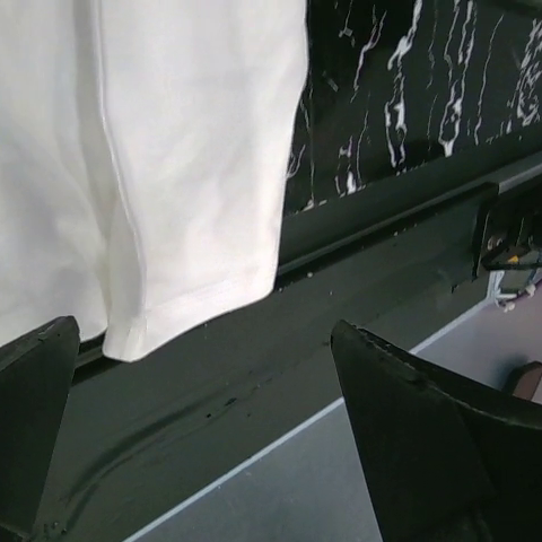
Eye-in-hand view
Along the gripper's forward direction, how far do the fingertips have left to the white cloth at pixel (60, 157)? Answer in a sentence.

The along-axis distance from the fingertips to the white cloth works out to 6.2 centimeters.

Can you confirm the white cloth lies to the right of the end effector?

no

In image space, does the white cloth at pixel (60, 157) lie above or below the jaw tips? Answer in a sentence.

The white cloth at pixel (60, 157) appears above the jaw tips in the shot.

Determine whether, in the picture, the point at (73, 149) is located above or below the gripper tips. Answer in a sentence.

In the picture, the point at (73, 149) is above the gripper tips.

